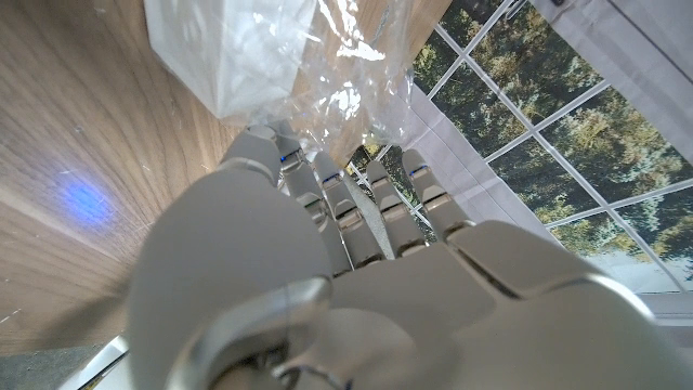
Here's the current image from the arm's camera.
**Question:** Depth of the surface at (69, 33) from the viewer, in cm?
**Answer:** 10.1 cm

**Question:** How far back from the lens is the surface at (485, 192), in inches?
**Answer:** 24.6 in

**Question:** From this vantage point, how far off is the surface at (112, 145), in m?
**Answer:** 0.151 m

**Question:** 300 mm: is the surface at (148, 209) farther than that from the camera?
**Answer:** nope

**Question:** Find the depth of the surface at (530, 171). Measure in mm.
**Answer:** 527 mm

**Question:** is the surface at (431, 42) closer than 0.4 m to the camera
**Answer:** nope

